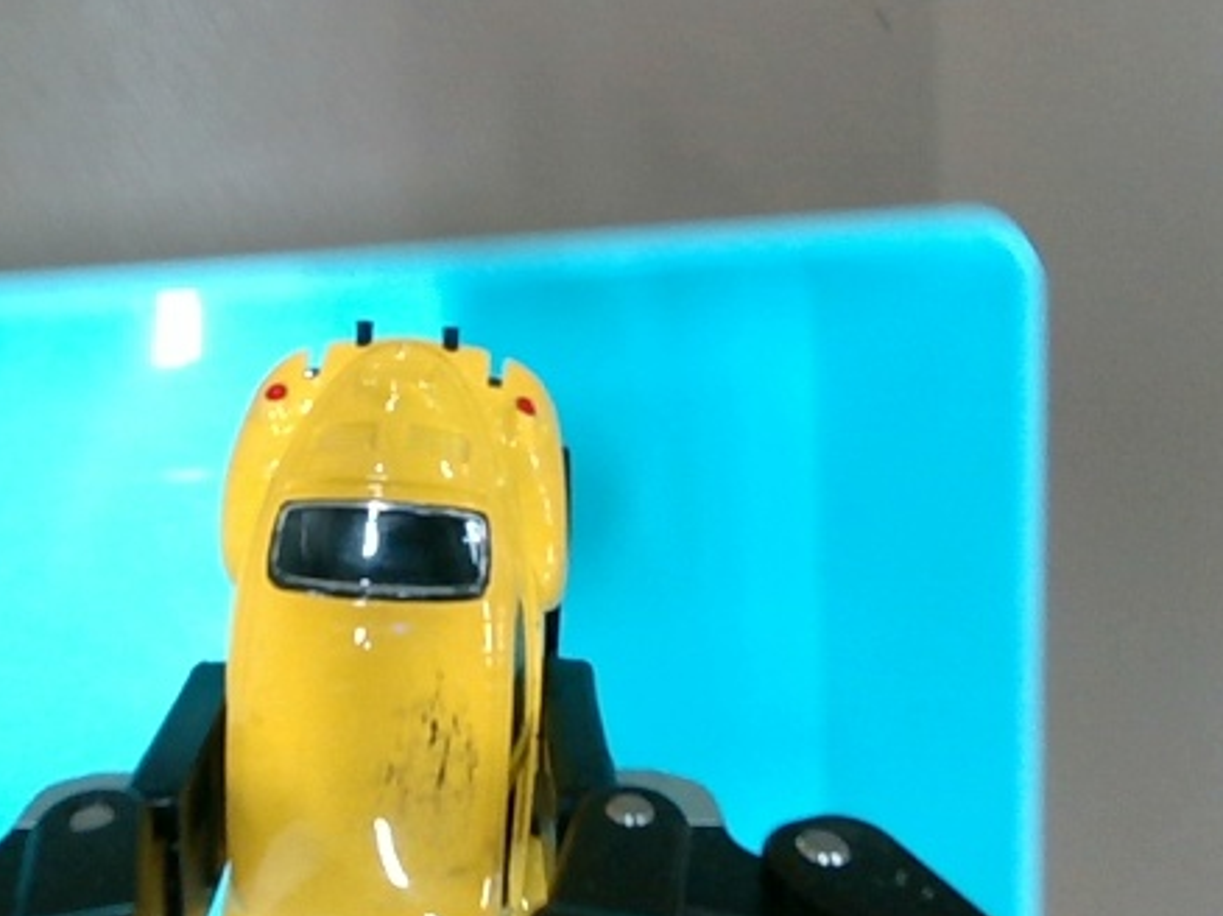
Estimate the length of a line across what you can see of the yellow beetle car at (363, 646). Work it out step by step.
Actual size ≈ 3.9 cm
Opposite edges: (230, 646), (543, 646)
Size in the image = 543 - 230 = 313 px
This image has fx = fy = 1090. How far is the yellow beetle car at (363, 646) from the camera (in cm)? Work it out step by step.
Depth = focal length × actual size / size in the image = 1090 × 3.9 / 313 = 13.6 cm
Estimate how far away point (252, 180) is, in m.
0.306
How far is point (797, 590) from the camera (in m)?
0.327
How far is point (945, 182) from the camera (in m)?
0.320
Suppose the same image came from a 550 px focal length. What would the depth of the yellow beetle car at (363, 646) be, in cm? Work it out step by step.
Depth = focal length × actual size / size in the image = 550 × 3.9 / 313 = 6.9 cm
